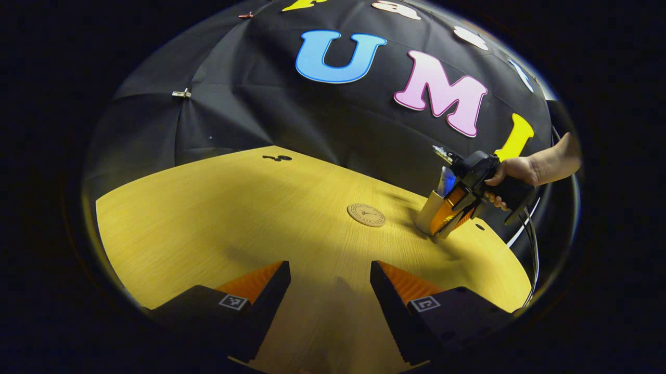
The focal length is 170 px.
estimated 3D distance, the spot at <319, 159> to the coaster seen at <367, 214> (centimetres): 41
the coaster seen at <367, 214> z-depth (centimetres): 35
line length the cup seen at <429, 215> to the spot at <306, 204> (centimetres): 28
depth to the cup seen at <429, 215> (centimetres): 34
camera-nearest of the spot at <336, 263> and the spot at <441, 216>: spot at <336, 263>
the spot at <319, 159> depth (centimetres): 68
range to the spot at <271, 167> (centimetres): 44
